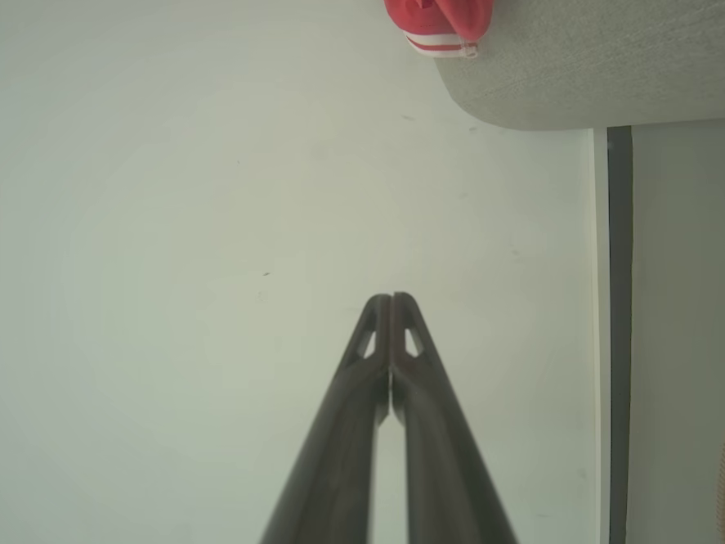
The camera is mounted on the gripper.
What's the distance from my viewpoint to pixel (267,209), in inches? 22.4 in
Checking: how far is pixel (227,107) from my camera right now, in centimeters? 54.1 cm
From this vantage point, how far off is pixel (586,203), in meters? 0.593 m
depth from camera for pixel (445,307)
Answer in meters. 0.611 m
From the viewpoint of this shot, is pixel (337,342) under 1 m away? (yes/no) Yes
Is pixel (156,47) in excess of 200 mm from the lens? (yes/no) Yes
